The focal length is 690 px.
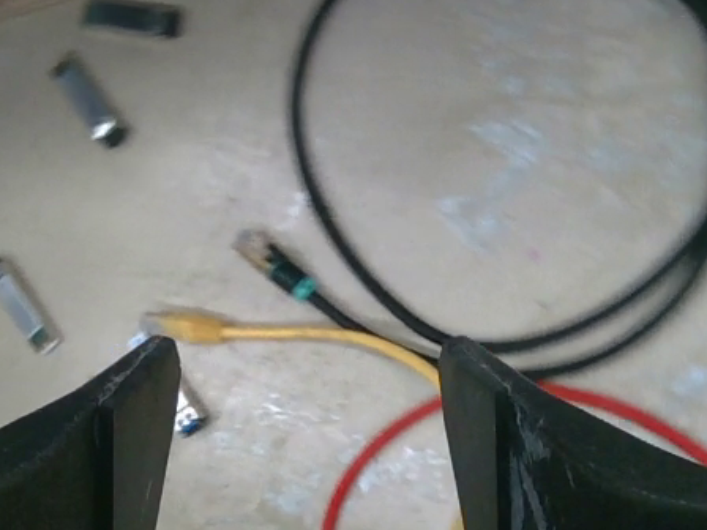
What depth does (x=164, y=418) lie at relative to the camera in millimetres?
132

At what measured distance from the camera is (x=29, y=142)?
14.63 inches

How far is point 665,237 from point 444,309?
0.317ft

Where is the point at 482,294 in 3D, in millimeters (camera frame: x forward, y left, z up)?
(311, -57, -13)

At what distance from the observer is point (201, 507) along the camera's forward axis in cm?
35.5

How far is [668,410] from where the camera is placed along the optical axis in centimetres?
29.3

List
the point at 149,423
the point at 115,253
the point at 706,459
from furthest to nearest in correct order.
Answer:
1. the point at 115,253
2. the point at 706,459
3. the point at 149,423

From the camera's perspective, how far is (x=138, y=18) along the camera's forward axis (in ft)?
1.12

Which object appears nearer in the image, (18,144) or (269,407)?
(269,407)

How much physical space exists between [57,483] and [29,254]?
335mm

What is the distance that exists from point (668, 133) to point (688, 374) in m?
0.10

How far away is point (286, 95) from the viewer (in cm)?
33.0

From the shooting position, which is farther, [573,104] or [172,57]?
[172,57]

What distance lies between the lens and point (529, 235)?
305 millimetres

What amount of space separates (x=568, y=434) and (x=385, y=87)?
0.802ft

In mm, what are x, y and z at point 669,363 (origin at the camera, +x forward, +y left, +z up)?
(292, -132, -41)

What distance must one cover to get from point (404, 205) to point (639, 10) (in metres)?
0.13

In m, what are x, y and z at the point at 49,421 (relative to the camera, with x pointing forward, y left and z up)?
(0.097, 0.045, -0.023)

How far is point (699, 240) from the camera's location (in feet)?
0.93

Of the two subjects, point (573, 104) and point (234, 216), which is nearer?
point (573, 104)

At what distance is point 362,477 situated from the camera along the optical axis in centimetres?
33.0

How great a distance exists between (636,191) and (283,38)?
175 mm

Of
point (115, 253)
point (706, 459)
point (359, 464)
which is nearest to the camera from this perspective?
point (706, 459)
